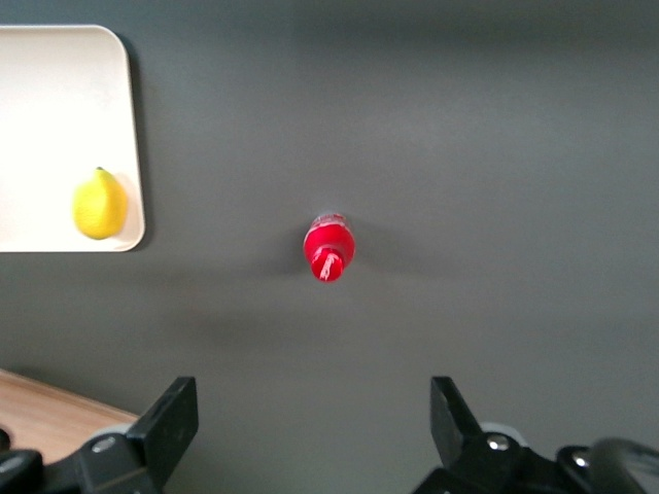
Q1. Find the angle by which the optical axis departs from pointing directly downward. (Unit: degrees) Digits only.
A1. 11

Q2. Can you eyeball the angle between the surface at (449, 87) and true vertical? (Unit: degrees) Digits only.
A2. 90

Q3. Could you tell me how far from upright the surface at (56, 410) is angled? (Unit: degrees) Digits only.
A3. 5

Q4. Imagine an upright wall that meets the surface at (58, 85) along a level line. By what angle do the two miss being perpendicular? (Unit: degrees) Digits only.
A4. 0

